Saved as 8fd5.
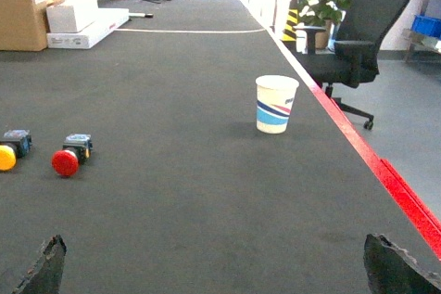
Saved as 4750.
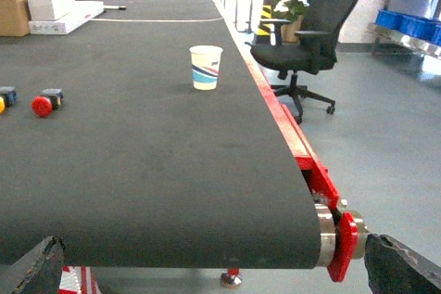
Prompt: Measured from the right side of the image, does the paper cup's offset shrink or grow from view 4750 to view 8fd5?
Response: shrink

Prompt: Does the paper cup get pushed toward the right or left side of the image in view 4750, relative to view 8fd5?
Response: left

